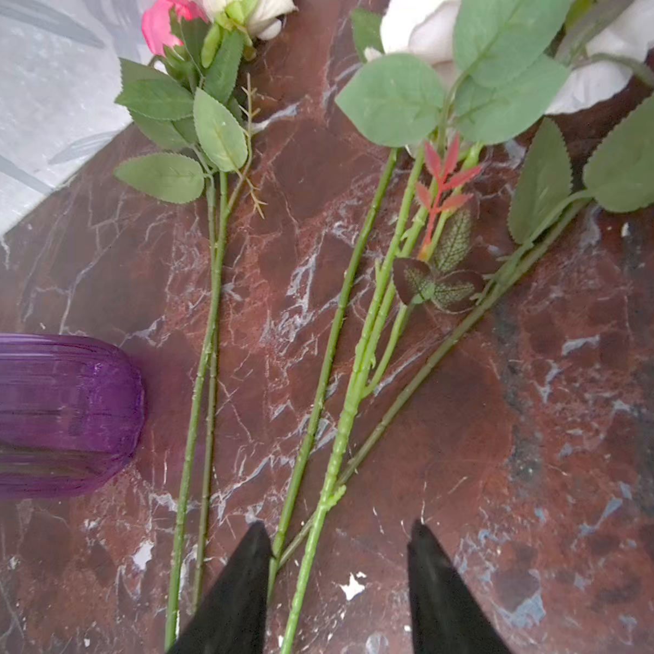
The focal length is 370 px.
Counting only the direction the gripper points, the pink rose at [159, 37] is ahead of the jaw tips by 12 inches.
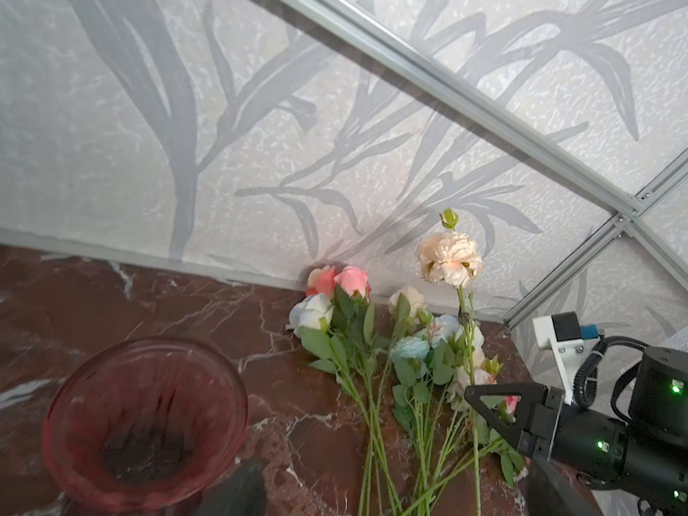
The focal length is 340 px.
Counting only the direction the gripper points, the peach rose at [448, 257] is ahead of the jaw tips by 16 inches.
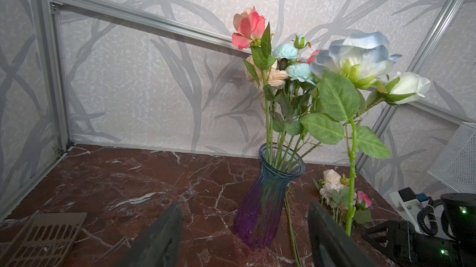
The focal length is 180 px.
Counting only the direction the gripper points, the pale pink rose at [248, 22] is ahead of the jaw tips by 12 inches.
